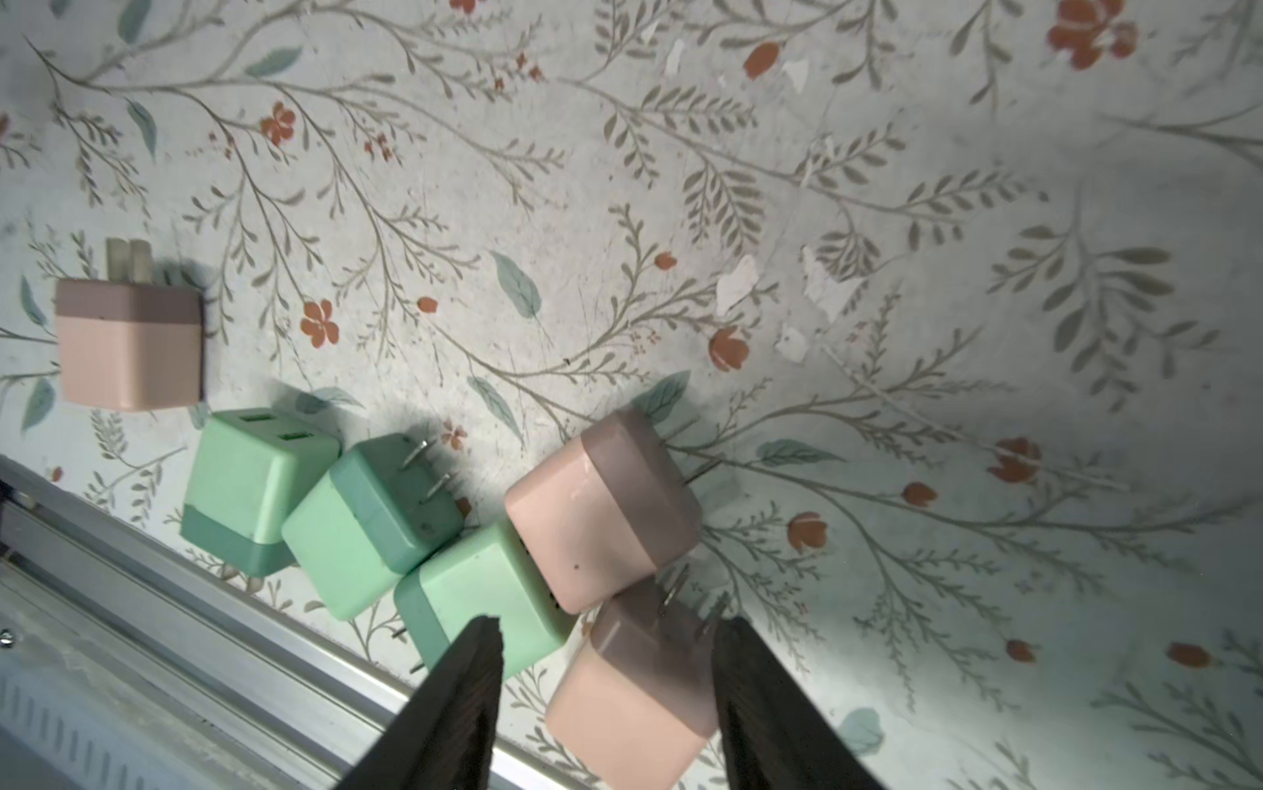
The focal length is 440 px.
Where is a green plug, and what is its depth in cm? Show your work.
Location: (488, 602)
Endpoints: (418, 653), (539, 572)
Size in the image = √((539 − 418)² + (653 − 572)²) = 146 px
Physical size ≈ 4.6 cm
Depth = focal length × physical size / size in the image = 440 × 4.6 / 146 = 13.9 cm
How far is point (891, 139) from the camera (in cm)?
12.4
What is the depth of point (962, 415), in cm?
12.3
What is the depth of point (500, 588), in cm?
13.1
